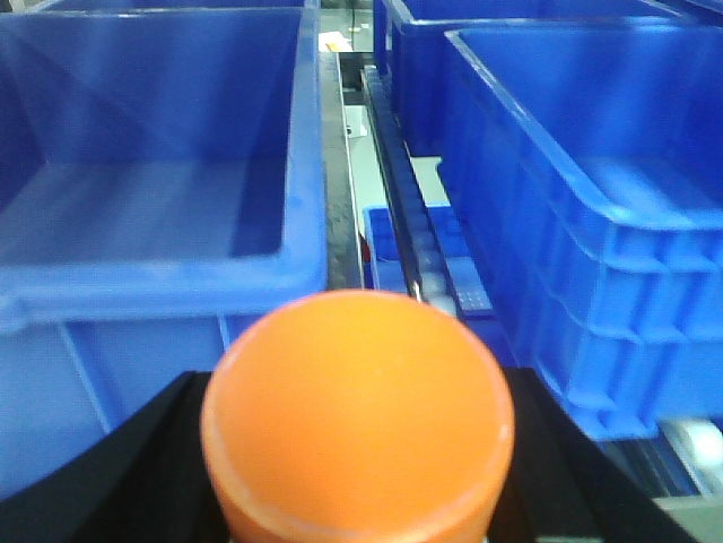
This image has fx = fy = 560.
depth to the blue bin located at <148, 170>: 25 inches.
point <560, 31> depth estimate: 23 inches.
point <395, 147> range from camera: 27 inches.
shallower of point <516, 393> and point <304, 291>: Point <516, 393>.
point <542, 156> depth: 13 inches.
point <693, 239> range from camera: 11 inches.
